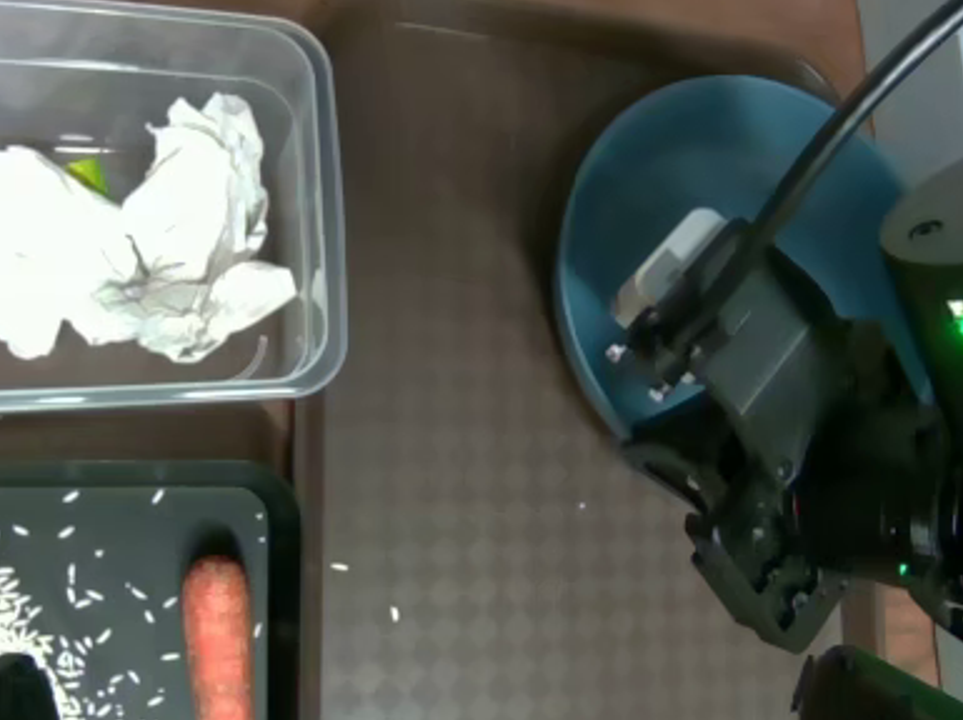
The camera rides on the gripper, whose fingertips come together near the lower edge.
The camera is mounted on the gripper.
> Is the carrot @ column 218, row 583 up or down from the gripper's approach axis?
down
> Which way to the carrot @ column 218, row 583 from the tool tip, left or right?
left
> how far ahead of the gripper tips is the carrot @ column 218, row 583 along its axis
roughly 18.7 cm
